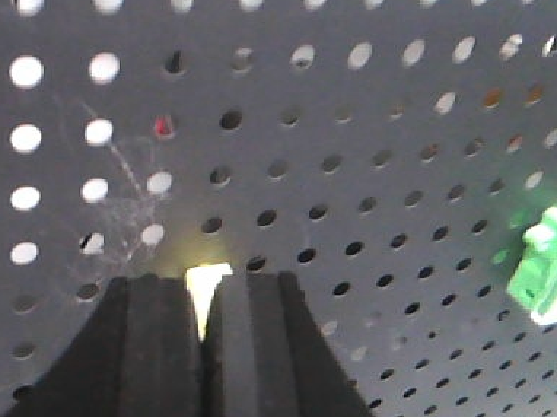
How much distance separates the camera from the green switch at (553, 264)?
25.0 cm
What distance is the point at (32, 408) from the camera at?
7.5 cm
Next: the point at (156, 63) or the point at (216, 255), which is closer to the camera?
The point at (156, 63)
